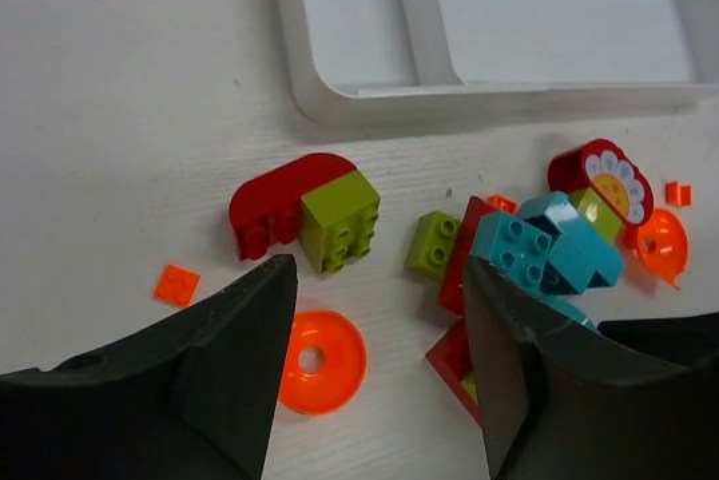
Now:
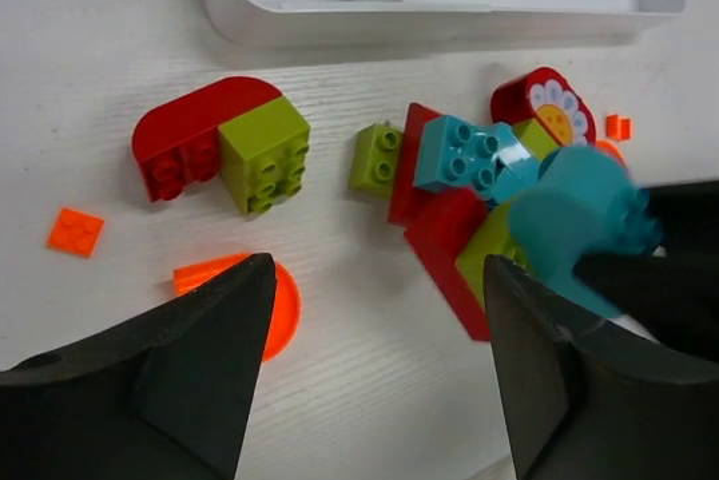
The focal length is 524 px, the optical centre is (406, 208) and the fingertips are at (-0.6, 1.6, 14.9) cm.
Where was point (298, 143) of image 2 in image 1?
[369, 212]
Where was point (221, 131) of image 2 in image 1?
[303, 200]
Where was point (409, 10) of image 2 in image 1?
[470, 91]
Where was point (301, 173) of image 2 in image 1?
[370, 237]
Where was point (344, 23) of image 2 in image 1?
[412, 104]
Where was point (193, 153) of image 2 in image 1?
[278, 219]
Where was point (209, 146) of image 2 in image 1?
[292, 213]
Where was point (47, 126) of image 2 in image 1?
[160, 194]
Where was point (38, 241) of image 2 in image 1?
[146, 292]
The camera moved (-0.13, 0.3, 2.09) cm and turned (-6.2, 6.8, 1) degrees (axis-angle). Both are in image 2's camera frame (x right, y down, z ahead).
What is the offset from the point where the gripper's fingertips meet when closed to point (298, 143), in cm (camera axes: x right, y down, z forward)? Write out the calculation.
Match in image 1: (369, 212)
Lens distortion: small
Corrected for the turn = (369, 212) rotated by (6.2, -6.8, -1) degrees = (305, 156)
Parallax in y = 156 - 143 = 13 px
Pixels from centre = 156 - 208 = -52 px
Depth = (focal length · move down - pixels from centre · move ahead) / parallax = (524 · 0.3 - (-52) · 2.09) / 13 = (157.2 - (-108.68)) / 13 = 265.88 / 13 = 20.5 cm
Right of the camera = (x - centre x) · depth / focal length = (298 - 406) · 20.5 / 524 = -4.2 cm
Down from the camera = (y - centre y) · depth / focal length = (143 - 208) · 20.5 / 524 = -2.5 cm
From the fingertips = (right, down, depth) - fingertips = (-4.2, -2.5, 20.5) - (-0.6, 1.6, 14.9) = (-3.6, -4.1, 5.6) cm
Between the fingers? no
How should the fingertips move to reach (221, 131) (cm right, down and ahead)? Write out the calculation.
Match in image 1: (303, 200)
Lens distortion: small
Corrected for the turn = (303, 200) rotated by (6.2, -6.8, -1) degrees = (235, 144)
Parallax in x = 235 - 221 = 14 px
Pixels from centre = 235 - 406 = -171 px
Depth = (focal length · move right - pixels from centre · move ahead) / parallax = (524 · (-0.13) - (-171) · 2.09) / 14 = (-68.12 - (-357.39)) / 14 = 289.27 / 14 = 20.7 cm
Right of the camera = (x - centre x) · depth / focal length = (221 - 406) · 20.7 / 524 = -7.3 cm
Down from the camera = (y - centre y) · depth / focal length = (131 - 208) · 20.7 / 524 = -3.0 cm
From the fingertips = (right, down, depth) - fingertips = (-7.3, -3.0, 20.7) - (-0.6, 1.6, 14.9) = (-6.7, -4.6, 5.8) cm
Between the fingers? no
